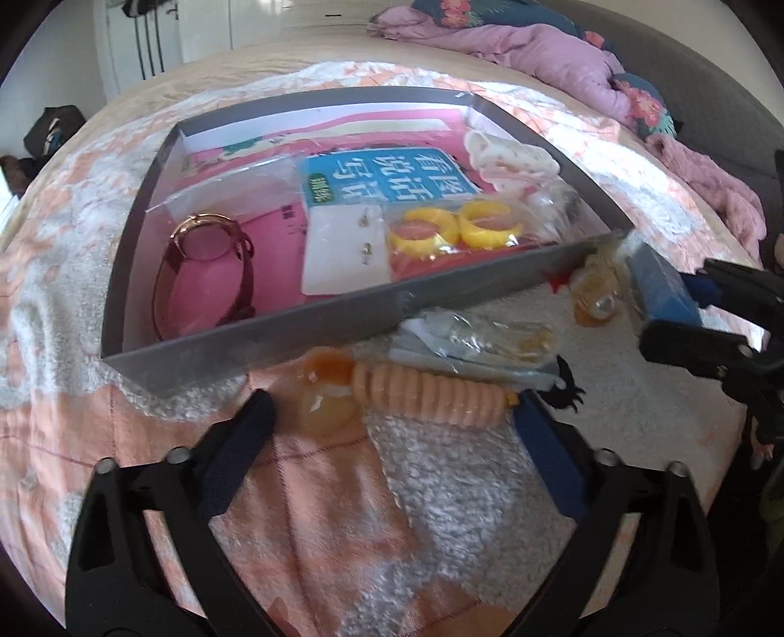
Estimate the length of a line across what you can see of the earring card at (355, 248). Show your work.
True span: about 4.0 cm
Edge pixels: (304, 251), (387, 247)
Span in the image = sqrt((387 - 304)^2 + (251 - 247)^2) = 83 px
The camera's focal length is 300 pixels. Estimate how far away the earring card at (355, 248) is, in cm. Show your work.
Distance from the camera = focal length * true span / span in the image = 300 * 4.0 / 83 = 14.5 cm
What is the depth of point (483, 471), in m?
0.10
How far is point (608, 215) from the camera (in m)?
0.17
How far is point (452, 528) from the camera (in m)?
0.09
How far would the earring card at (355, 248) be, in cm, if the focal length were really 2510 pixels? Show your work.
Distance from the camera = focal length * true span / span in the image = 2510 * 4.0 / 83 = 121.0 cm
